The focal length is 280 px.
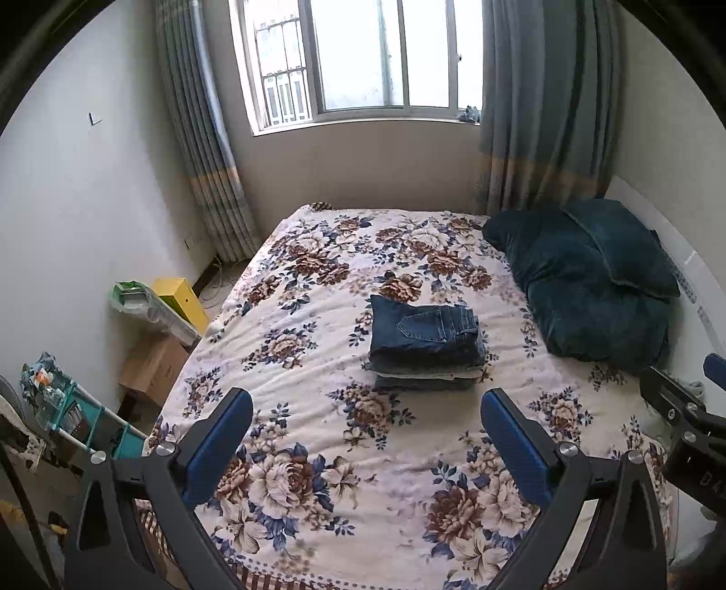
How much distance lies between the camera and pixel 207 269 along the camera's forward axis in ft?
6.590

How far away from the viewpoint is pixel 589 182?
111.2 cm

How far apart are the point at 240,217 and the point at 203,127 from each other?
74.0 centimetres

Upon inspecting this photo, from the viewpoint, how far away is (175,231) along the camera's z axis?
1612 millimetres

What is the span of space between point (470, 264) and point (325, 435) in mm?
877

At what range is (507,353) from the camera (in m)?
0.825

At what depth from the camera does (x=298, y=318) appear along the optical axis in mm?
985

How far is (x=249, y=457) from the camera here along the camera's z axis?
2.098 ft

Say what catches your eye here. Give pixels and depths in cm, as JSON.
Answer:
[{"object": "stack mid-bed", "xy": [318, 409], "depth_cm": 73.8}]

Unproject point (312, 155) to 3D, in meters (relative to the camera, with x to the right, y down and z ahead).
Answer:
(-0.335, -0.955, 1.523)

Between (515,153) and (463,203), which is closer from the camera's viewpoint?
(515,153)

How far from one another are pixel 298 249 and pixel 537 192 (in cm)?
141.4

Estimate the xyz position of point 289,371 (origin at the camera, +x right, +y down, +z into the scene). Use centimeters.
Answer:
(-23.9, 19.7, 83.2)

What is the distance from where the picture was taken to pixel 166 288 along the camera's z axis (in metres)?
1.420

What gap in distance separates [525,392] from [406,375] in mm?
395

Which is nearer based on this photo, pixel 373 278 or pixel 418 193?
pixel 373 278

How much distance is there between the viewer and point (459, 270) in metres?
1.100

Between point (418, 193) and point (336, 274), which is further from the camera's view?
point (418, 193)
